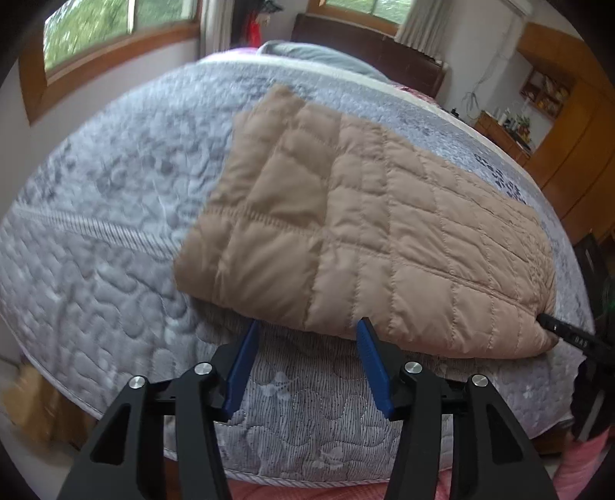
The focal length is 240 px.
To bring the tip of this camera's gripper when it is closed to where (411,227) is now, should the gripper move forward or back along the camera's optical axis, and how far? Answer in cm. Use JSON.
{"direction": "forward", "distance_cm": 4.2}

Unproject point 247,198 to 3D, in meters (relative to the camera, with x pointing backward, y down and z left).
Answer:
(-0.139, -0.039, 0.037)

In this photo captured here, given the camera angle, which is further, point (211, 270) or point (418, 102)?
point (418, 102)

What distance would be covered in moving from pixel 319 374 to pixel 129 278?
0.163 meters

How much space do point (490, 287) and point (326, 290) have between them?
155mm

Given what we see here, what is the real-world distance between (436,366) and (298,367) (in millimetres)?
116

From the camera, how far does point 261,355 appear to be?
0.482 feet

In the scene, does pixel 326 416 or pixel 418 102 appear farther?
pixel 418 102

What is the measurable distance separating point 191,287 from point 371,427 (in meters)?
0.151

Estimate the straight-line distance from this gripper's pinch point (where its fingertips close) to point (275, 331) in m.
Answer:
0.037

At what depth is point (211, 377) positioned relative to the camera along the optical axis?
0.070 meters

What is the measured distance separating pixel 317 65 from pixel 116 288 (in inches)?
32.59

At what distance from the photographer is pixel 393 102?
0.481 meters

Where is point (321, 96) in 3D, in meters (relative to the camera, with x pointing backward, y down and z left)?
(-0.389, -0.333, -0.029)

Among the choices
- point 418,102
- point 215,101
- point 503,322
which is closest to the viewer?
point 503,322

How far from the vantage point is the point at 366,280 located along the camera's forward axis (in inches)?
5.50

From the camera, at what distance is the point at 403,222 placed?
6.81 inches

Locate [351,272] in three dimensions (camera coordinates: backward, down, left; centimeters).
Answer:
(-14.0, 0.6, -2.7)

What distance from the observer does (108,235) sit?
0.156m

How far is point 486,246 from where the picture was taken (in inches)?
7.27

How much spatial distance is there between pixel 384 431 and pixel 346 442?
0.029 meters

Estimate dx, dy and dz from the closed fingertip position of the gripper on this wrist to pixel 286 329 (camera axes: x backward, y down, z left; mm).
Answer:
(-30, 12, 15)

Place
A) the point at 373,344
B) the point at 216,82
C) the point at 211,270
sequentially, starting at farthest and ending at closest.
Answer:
the point at 216,82
the point at 211,270
the point at 373,344

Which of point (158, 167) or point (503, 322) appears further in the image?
point (158, 167)

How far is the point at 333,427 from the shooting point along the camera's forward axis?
0.129 m

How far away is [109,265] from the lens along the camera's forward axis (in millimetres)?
145

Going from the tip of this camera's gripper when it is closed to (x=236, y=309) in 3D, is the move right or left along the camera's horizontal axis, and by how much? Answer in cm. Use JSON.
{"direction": "left", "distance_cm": 4.0}
